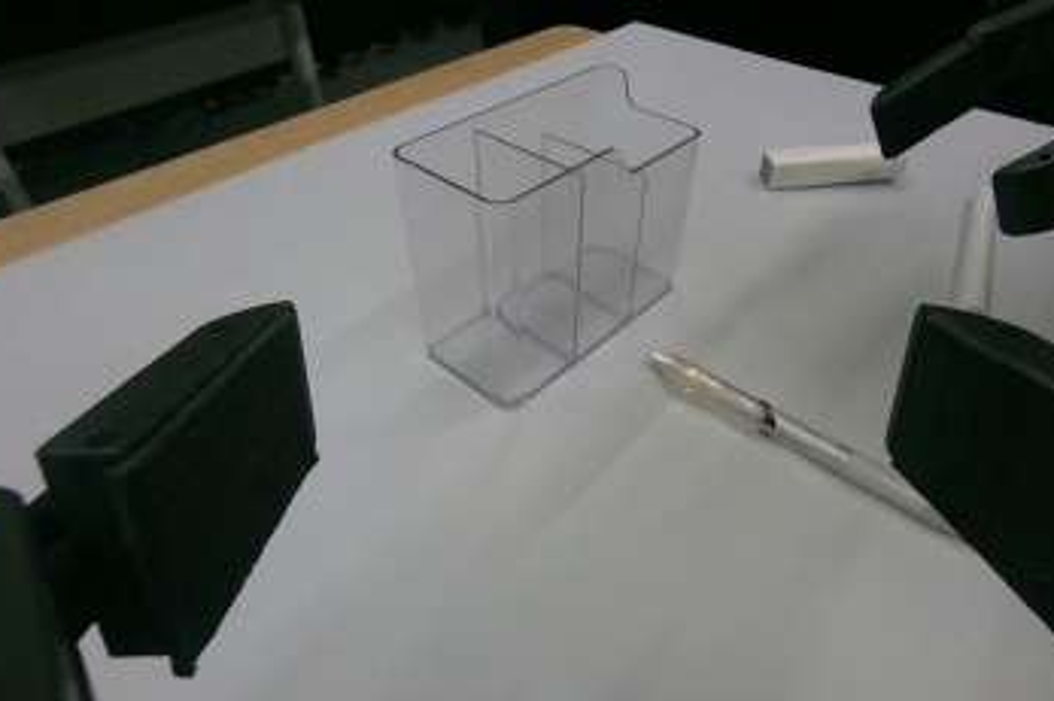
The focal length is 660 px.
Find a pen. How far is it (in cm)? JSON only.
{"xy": [742, 411], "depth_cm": 28.2}
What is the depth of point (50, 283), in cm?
35.7
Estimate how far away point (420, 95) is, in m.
0.581
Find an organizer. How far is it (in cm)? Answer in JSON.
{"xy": [545, 186], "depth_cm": 22.9}
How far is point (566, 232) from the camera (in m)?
0.252
